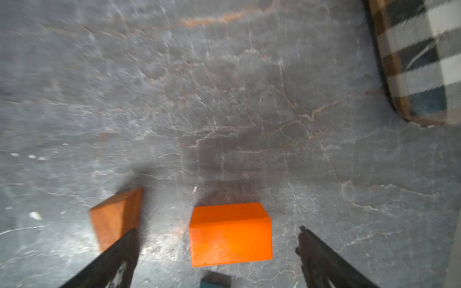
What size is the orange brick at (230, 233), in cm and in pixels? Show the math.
Real span ~ 5.9 cm
Edges: (189, 237), (271, 231)
Span in the image = sqrt((271 - 189)**2 + (237 - 231)**2) = 82 px
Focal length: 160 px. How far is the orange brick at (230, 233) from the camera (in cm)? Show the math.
Depth = focal length * real span / span in the image = 160 * 5.9 / 82 = 11.5 cm
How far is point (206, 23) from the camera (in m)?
0.14
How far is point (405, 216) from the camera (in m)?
0.15
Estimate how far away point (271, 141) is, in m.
0.14
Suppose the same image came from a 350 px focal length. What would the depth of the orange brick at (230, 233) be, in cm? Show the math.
Depth = focal length * real span / span in the image = 350 * 5.9 / 82 = 25.2 cm
